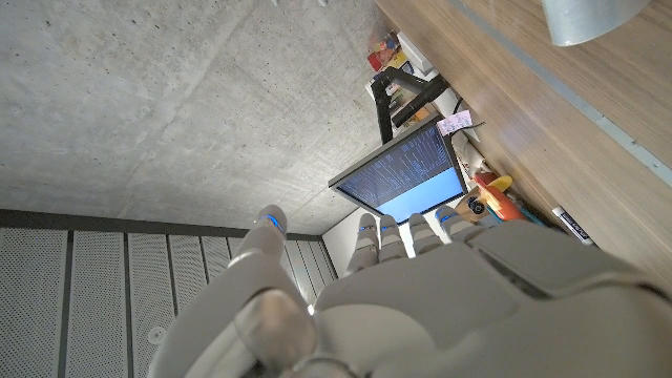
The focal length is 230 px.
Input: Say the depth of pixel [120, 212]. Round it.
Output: 124 cm
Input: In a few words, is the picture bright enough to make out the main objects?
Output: Yes, it's well lit
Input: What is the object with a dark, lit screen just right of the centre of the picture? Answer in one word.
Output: Monitor
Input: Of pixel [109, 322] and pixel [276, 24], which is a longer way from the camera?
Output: pixel [109, 322]
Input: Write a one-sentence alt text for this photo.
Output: A grey robotic hand reaches towards a computer monitor beside a wooden surface, with a concrete ceiling or wall behind.
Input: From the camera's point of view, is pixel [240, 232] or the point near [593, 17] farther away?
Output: pixel [240, 232]
